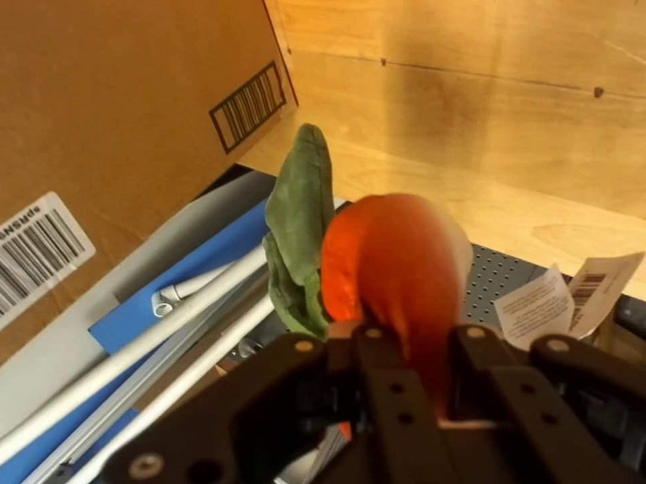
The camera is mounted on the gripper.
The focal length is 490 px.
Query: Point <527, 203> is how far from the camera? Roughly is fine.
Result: 35 cm
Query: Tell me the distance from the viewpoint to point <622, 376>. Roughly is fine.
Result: 11 cm
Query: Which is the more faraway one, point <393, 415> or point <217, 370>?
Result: Point <217, 370>
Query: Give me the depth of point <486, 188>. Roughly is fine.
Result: 37 cm
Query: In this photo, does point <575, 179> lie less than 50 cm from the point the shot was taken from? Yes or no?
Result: Yes
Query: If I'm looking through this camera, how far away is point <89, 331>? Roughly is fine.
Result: 124 cm
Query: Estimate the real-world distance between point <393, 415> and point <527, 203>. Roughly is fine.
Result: 30 cm
